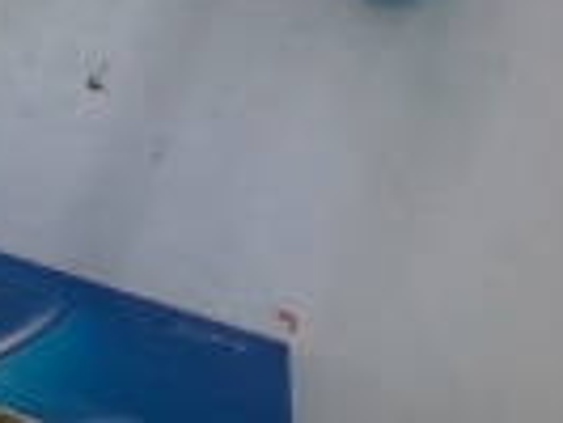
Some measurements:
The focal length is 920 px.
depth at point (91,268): 0.41 metres.
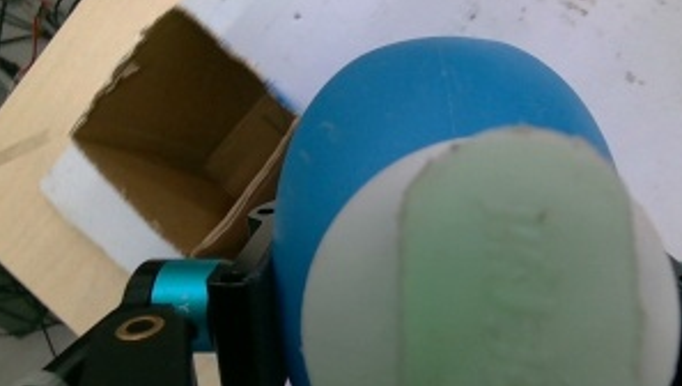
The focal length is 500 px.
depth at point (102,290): 0.48 metres.
